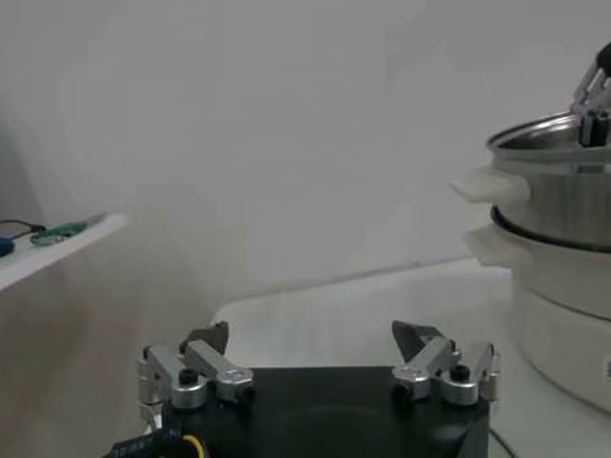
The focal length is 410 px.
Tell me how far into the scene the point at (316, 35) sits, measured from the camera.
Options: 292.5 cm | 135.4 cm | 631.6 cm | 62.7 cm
62.7 cm
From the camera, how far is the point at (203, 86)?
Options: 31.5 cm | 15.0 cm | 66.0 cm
66.0 cm
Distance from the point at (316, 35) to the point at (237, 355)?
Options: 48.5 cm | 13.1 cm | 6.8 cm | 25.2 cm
48.5 cm
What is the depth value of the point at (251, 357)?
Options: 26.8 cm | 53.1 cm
53.1 cm
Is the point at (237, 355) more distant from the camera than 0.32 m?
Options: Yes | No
Yes
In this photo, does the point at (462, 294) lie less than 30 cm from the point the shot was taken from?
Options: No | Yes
No
